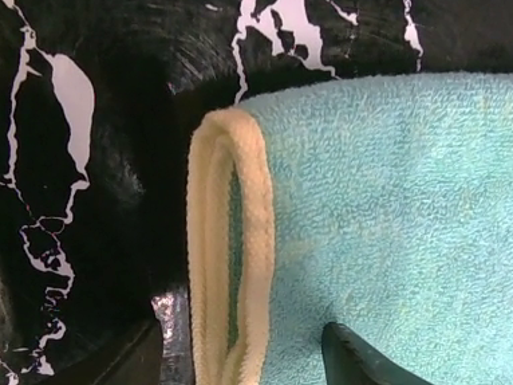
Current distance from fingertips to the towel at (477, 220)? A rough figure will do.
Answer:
8 centimeters
